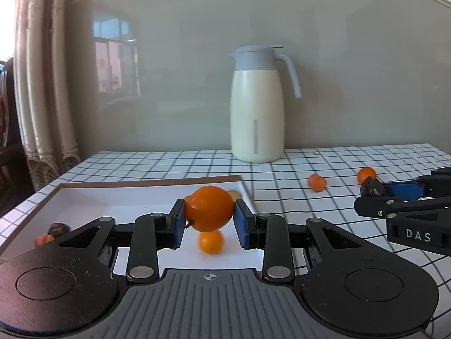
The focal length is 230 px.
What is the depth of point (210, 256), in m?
0.270
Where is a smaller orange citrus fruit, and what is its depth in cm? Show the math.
Position in the image: (211, 242)
Edges: (197, 242), (224, 242)
Span in the image = 224 - 197 = 27 px
Actual span ≈ 3.3 cm
Distance = focal length · actual span / span in the image = 230 · 3.3 / 27 = 28.1 cm
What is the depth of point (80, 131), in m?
0.741
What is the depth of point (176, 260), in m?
0.264
